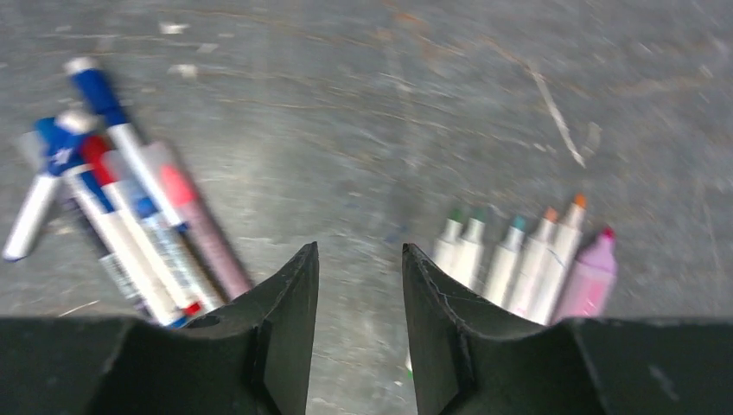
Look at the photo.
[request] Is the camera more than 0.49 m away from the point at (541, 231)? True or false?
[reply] False.
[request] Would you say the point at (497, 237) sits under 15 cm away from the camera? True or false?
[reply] False.
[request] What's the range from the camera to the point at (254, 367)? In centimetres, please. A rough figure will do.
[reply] ~6 cm.
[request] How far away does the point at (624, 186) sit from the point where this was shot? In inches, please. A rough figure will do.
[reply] ~9 in.
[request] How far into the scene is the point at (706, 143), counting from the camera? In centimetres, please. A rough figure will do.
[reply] ~22 cm.
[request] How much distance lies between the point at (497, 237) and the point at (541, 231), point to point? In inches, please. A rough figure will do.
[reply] ~1 in.
